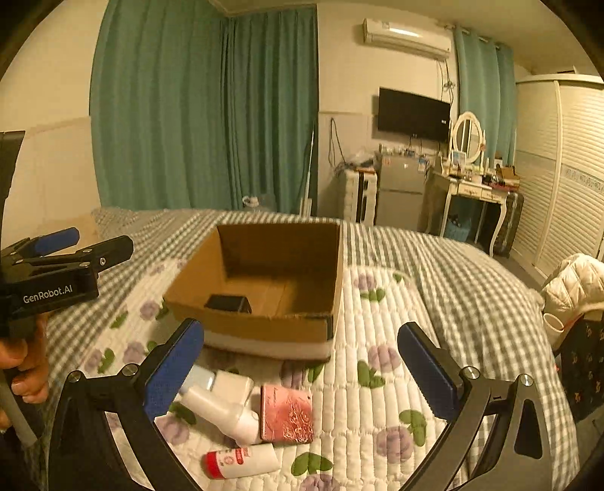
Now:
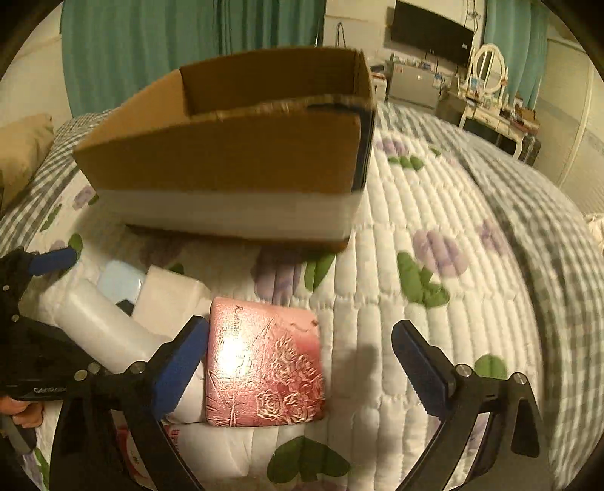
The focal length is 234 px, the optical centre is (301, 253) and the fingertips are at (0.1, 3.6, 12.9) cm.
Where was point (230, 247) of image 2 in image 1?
[265, 360]
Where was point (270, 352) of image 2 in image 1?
[289, 410]
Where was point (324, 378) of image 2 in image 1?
[314, 422]
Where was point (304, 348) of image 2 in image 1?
[304, 409]
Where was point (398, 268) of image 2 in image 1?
[357, 370]
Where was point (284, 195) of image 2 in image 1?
[296, 343]
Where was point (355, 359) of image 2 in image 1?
[333, 414]
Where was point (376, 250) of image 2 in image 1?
[346, 360]
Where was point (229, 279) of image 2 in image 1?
[266, 377]
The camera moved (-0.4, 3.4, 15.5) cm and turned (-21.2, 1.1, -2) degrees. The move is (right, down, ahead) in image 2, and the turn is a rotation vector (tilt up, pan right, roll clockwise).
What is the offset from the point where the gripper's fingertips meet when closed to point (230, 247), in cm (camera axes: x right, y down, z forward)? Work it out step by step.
Same point in image 1: (265, 360)
Lens distortion: too large to triangulate
Depth by eye: about 17.7 cm
Right of the camera: about -5.6 cm
Down from the camera: about -0.5 cm
From the fingertips = (right, down, depth) - fingertips = (-5.6, -0.5, 17.7) - (0.1, 3.6, 12.9) = (-5.7, -4.1, 4.8) cm
Between the fingers? no
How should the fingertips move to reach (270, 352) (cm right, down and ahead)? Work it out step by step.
Same point in image 1: (289, 410)
Lens distortion: too large to triangulate
Depth by eye: about 11.0 cm
Right of the camera: about -1.6 cm
Down from the camera: about 5.0 cm
From the fingertips = (right, down, depth) - fingertips = (-1.6, 5.0, 11.0) - (0.1, 3.6, 12.9) = (-1.7, 1.4, -1.9) cm
Between the fingers? yes
